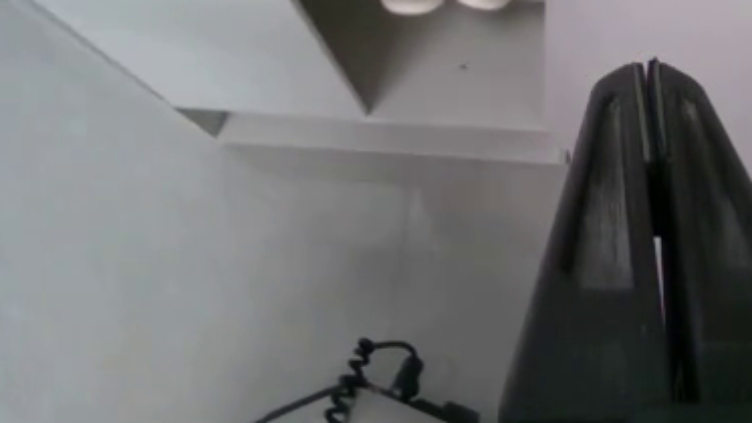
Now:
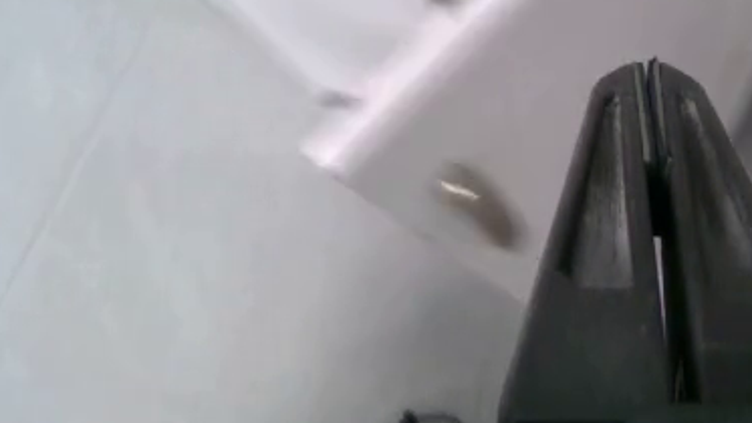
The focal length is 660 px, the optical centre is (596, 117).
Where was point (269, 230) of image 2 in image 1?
[138, 253]
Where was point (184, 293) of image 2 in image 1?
[48, 332]
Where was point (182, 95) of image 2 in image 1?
[16, 130]
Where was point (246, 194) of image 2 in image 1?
[107, 220]
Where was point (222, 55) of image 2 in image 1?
[58, 83]
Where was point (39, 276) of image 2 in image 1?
out of view
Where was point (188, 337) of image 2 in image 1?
[60, 377]
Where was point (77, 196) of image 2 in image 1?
out of view
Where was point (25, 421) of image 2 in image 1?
out of view
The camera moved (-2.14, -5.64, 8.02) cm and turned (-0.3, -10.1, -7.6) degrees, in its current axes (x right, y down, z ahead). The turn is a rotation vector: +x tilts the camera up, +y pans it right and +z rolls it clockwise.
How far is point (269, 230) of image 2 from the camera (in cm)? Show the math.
In image 1: (138, 253)
Lens distortion: small
With the camera's turn undone = (138, 253) rotated by (0.3, 10.1, 7.6) degrees = (281, 188)
Parallax in y = 188 - 230 = -42 px
Pixels from centre = 188 - 117 = 71 px
Depth = (focal length * move down - pixels from centre * move ahead) / parallax = (660 * (-5.64) - 71 * 8.02) / (-42) = (-3722.4 - 569.42) / (-42) = -4291.82 / (-42) = 102.2 cm
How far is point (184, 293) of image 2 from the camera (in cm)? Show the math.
In image 1: (48, 332)
Lens distortion: small
With the camera's turn undone = (48, 332) rotated by (0.3, 10.1, 7.6) degrees = (202, 245)
Parallax in y = 245 - 293 = -48 px
Pixels from centre = 245 - 117 = 128 px
Depth = (focal length * move down - pixels from centre * move ahead) / parallax = (660 * (-5.64) - 128 * 8.02) / (-48) = (-3722.4 - 1026.56) / (-48) = -4748.96 / (-48) = 98.9 cm
